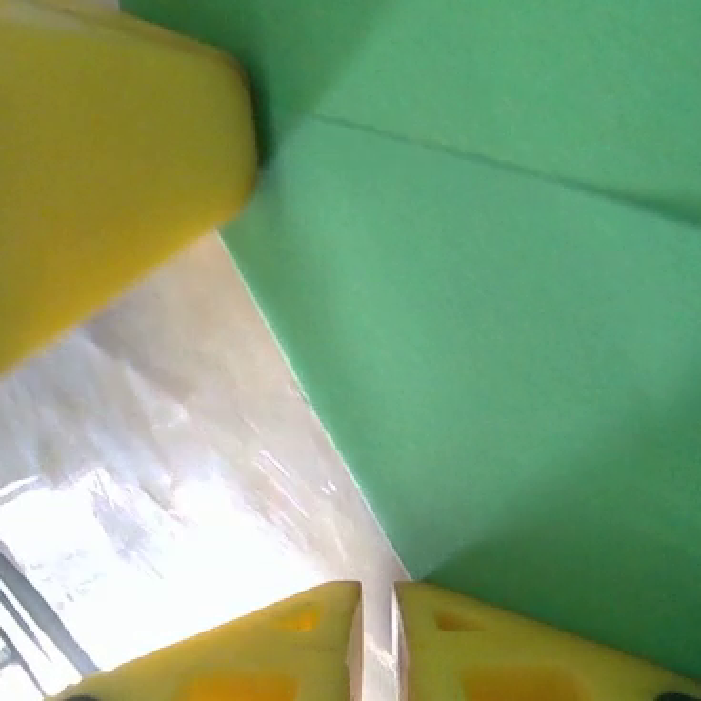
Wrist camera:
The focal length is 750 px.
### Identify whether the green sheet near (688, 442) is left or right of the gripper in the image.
right

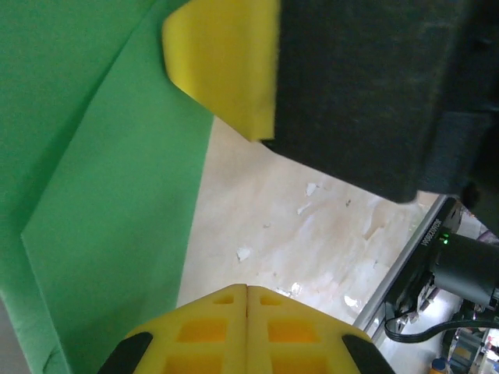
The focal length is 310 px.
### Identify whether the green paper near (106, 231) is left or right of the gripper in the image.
left

